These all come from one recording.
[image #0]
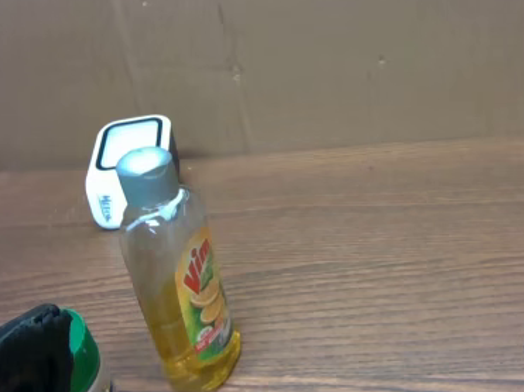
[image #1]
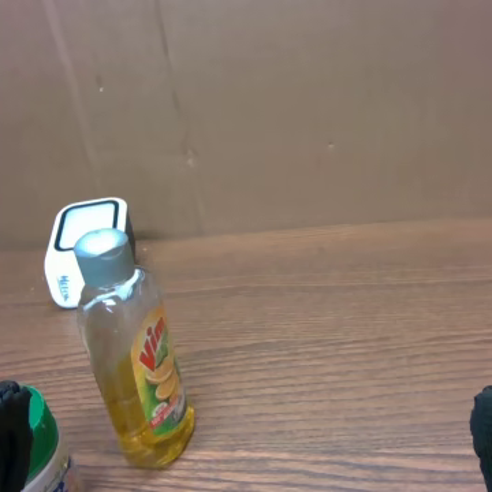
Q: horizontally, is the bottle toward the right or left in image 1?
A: left
